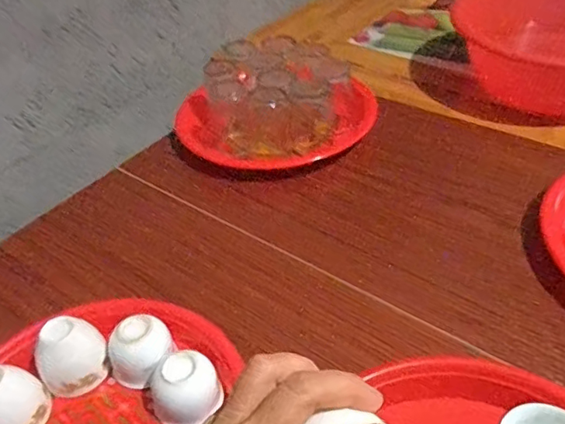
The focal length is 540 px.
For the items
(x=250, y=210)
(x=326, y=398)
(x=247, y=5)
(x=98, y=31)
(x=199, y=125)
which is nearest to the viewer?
(x=326, y=398)

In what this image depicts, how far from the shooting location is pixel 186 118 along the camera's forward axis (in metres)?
0.73

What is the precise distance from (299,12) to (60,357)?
892mm

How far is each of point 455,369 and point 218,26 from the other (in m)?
0.79

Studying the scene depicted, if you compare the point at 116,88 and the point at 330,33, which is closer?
the point at 116,88

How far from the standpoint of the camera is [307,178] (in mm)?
634

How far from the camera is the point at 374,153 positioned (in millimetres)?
664

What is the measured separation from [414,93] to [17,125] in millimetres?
602

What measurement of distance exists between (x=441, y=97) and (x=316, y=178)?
33.3 centimetres

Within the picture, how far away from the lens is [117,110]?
892mm

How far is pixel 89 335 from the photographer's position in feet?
1.43

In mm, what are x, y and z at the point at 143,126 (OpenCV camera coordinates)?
(-242, -148, 930)

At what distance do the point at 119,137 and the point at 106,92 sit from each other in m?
0.08

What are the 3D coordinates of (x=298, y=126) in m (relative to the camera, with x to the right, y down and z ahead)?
(0.020, -0.109, 0.686)

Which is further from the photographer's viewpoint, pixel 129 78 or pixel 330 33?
pixel 330 33

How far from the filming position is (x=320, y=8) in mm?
1126

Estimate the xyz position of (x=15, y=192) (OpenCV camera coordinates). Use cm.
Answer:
(-40.1, -3.0, 80.4)

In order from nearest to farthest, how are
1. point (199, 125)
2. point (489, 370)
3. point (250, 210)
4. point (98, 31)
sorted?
point (489, 370), point (250, 210), point (199, 125), point (98, 31)

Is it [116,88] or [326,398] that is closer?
[326,398]

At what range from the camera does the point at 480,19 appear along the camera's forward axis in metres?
0.85

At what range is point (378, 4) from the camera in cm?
112.4

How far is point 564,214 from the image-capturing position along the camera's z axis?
51.8cm

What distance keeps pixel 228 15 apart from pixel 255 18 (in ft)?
0.24
